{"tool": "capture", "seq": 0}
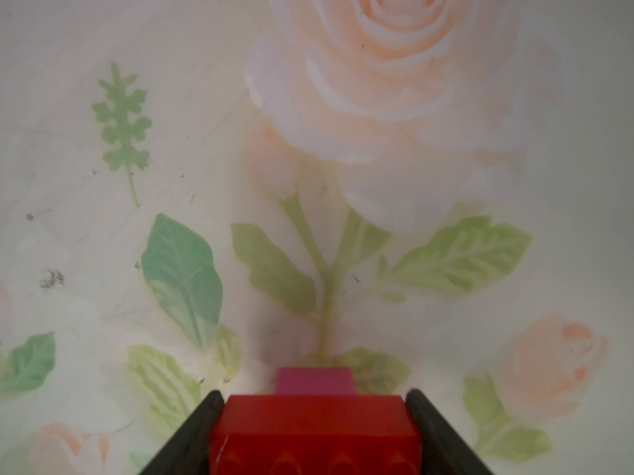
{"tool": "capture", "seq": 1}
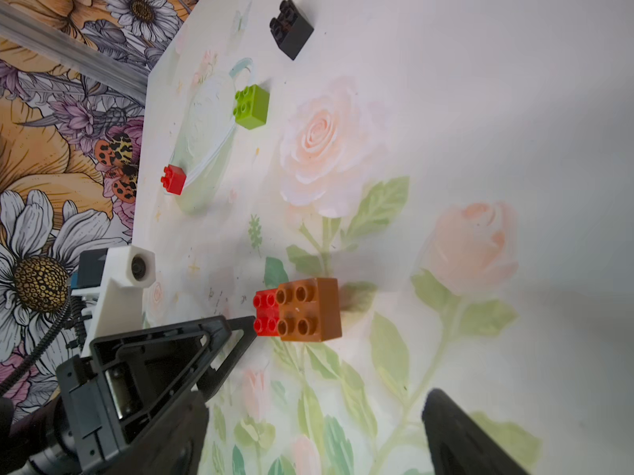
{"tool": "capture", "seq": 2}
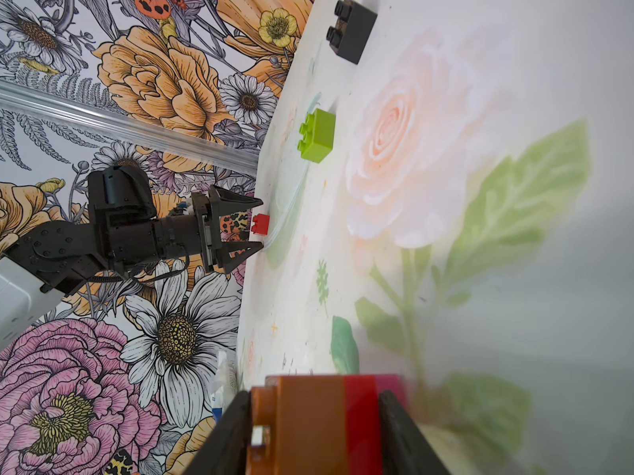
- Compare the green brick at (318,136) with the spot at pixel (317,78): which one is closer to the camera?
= green brick at (318,136)
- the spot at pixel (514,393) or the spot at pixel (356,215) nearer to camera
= spot at pixel (514,393)
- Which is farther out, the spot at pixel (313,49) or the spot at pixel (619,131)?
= spot at pixel (313,49)
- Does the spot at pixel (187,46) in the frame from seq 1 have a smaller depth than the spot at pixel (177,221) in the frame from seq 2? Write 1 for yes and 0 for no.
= 0
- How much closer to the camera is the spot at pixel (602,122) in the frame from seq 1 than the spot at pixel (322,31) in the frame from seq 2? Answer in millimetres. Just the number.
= 199
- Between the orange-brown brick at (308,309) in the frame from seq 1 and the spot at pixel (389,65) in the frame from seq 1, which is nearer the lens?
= orange-brown brick at (308,309) in the frame from seq 1
